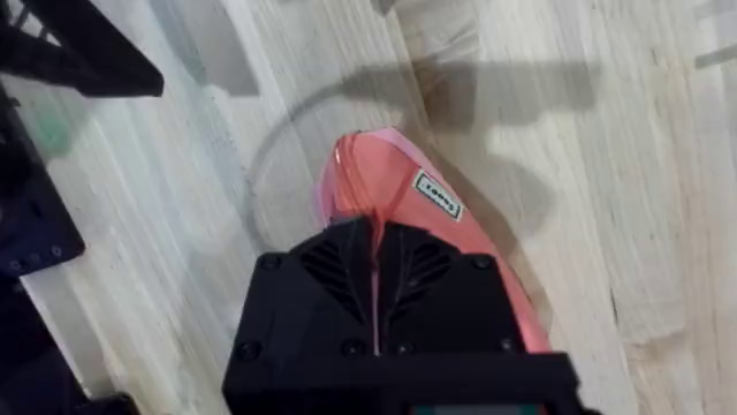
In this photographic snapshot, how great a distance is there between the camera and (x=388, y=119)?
0.953ft

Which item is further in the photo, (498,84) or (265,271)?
(498,84)

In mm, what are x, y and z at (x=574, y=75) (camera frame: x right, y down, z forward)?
(130, -82, 273)

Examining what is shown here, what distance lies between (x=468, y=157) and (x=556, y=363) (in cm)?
20.0

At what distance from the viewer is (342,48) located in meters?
0.28

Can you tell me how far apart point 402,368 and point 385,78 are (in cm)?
21.5

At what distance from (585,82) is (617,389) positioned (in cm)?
23.6

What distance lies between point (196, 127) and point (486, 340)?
256mm

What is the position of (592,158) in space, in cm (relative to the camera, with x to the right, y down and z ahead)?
(14.8, -2.9, 28.5)

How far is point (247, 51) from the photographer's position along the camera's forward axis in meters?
0.29

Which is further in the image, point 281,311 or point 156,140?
point 156,140

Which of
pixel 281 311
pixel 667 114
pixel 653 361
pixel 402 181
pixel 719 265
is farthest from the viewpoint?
pixel 653 361

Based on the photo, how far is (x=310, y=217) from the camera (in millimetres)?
314

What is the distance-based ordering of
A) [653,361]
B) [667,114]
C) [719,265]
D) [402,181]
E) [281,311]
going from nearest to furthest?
[281,311]
[402,181]
[667,114]
[719,265]
[653,361]

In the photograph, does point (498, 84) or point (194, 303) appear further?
point (194, 303)

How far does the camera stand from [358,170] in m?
0.22

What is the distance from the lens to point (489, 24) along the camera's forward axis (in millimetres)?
270

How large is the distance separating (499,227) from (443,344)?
185 mm

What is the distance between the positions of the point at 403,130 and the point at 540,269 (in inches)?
5.60

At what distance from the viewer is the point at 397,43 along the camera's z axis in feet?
0.91

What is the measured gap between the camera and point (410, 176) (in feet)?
0.76

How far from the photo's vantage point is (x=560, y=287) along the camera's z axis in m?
0.31

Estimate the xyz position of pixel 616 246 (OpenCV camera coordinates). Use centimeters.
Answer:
(17.2, 3.2, 29.9)
